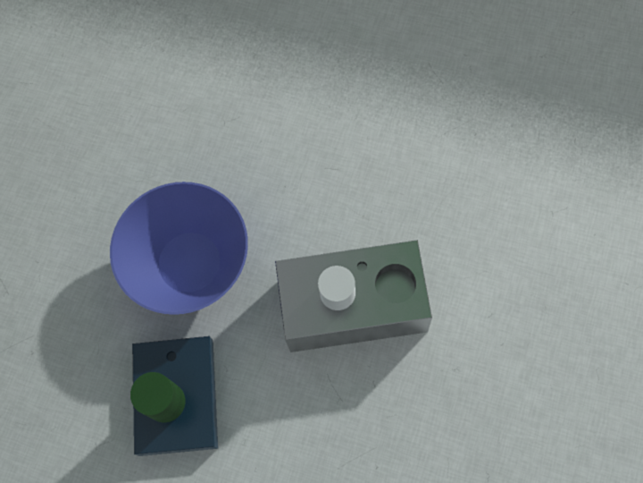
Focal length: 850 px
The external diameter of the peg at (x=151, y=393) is 0.03 metres.
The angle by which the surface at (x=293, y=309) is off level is 0 deg.
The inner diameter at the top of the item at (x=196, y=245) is 0.10 metres.
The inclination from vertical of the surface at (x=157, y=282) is 40 deg.
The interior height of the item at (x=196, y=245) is 0.04 metres.
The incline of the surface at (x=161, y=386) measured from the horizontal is 0 deg.
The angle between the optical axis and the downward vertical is 19 deg.
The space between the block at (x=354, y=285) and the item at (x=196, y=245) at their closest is 0.02 metres.
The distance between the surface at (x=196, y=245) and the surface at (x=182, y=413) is 0.13 metres.
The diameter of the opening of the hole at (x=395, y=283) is 0.03 metres.
